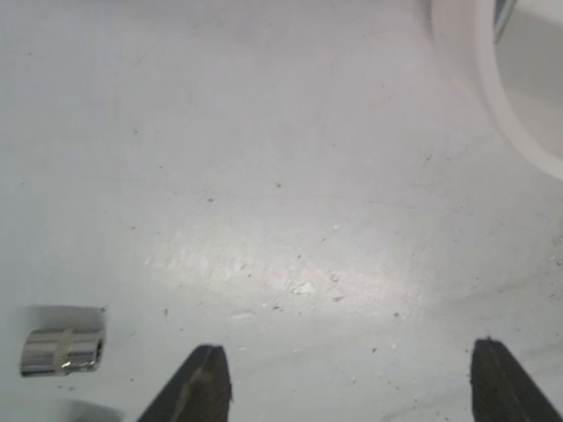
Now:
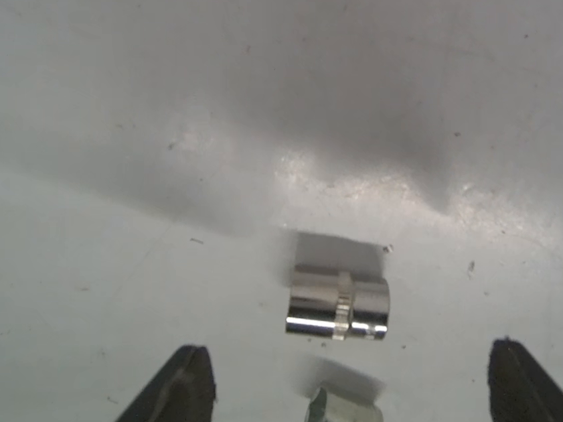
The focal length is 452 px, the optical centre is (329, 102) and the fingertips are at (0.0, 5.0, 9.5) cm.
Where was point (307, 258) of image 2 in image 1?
[45, 324]
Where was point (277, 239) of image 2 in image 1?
[23, 314]
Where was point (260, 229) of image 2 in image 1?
[10, 308]
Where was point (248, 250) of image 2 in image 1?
[3, 326]
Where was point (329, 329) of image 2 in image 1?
[52, 369]
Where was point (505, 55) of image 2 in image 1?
[149, 179]
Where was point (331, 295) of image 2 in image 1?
[54, 346]
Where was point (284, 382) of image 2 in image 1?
out of view
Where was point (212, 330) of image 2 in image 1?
out of view
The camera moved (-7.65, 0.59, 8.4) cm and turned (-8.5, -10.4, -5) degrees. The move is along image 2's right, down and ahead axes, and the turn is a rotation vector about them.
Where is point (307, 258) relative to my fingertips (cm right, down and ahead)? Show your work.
Match in image 1: (45, 324)
Lens distortion: small
With the camera's turn undone = (45, 324) rotated by (8.5, 10.4, 5) degrees = (147, 212)
Parallax in x = 147 - 307 = -160 px
Pixels from centre = 147 - 329 = -182 px
Depth = (focal length × move right - pixels from centre × move ahead) / parallax = (452 × (-7.65) - (-182) × 8.4) / (-160) = (-3457.8 - (-1528.8)) / (-160) = -1929 / (-160) = 12.1 cm
Right of the camera ≈ -0.6 cm
Down from the camera ≈ 3.9 cm
Offset = (right, down, depth) - fingertips = (-0.6, 3.9, 12.1) - (0.0, 5.0, 9.5) = (-0.6, -1.1, 2.6) cm
Is that point where the fingertips would close? no
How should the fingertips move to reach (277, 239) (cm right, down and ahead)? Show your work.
Match in image 1: (23, 314)
Lens distortion: small
With the camera's turn undone = (23, 314) rotated by (8.5, 10.4, 5) degrees = (130, 201)
Parallax in x = 130 - 277 = -147 px
Pixels from centre = 130 - 329 = -199 px
Depth = (focal length × move right - pixels from centre × move ahead) / parallax = (452 × (-7.65) - (-199) × 8.4) / (-147) = (-3457.8 - (-1671.6)) / (-147) = -1786.2 / (-147) = 12.2 cm
Right of the camera ≈ -1.4 cm
Down from the camera ≈ 3.5 cm
Offset = (right, down, depth) - fingertips = (-1.4, 3.5, 12.2) - (0.0, 5.0, 9.5) = (-1.4, -1.5, 2.7) cm
Is that point where the fingertips would close? no
